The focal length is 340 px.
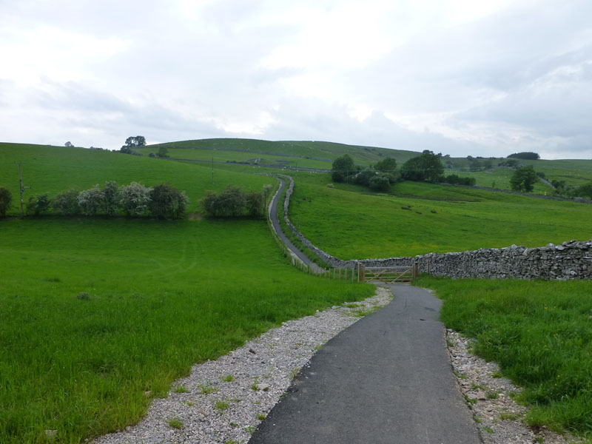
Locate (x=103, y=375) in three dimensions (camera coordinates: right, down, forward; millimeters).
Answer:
(-3650, 2918, 6492)

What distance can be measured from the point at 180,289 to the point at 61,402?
1625cm

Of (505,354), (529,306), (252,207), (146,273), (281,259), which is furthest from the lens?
(252,207)

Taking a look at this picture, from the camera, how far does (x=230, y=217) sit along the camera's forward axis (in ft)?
230

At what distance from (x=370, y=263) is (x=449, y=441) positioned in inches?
1285

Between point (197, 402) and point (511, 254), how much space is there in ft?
62.5

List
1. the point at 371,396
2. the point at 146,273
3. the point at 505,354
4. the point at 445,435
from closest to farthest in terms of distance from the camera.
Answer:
1. the point at 445,435
2. the point at 371,396
3. the point at 505,354
4. the point at 146,273

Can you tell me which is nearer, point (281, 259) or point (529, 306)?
point (529, 306)

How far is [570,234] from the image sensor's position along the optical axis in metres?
54.5

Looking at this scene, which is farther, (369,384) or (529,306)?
(529,306)

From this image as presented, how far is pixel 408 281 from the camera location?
3059 centimetres

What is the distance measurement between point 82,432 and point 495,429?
6.12m

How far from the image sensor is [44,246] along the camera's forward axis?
49.4m

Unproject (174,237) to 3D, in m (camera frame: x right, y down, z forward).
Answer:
(-20.57, 2.69, 57.72)

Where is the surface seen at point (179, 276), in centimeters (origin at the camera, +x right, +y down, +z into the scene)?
(-1103, 515, 3231)

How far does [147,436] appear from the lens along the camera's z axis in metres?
4.80

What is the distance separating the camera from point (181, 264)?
41125 millimetres

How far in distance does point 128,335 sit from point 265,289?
10.2 m

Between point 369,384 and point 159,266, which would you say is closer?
point 369,384

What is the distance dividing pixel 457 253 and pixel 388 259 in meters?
9.99

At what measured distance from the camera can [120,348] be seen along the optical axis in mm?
7625

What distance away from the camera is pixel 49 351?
24.0 feet

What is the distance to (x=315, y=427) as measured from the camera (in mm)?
5301
